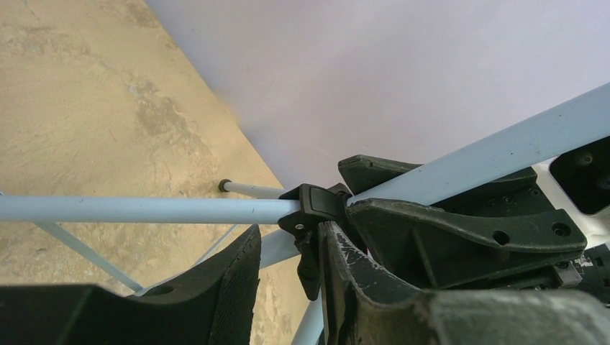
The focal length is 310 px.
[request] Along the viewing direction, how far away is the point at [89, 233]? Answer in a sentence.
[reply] The estimated depth of the point at [89, 233] from the camera is 29.3 centimetres.
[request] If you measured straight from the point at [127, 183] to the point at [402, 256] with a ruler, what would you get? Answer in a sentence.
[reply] Measured point to point, the point at [127, 183] and the point at [402, 256] are 31.6 centimetres apart.
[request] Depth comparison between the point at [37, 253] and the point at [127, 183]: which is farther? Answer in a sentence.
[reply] As for the point at [37, 253] and the point at [127, 183], the farther away is the point at [127, 183].
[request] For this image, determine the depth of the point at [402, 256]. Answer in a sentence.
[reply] In camera coordinates, the point at [402, 256] has a depth of 16.1 centimetres.
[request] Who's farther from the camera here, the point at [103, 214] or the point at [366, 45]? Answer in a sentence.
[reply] Depth comparison of the point at [103, 214] and the point at [366, 45]: the farther is the point at [366, 45].
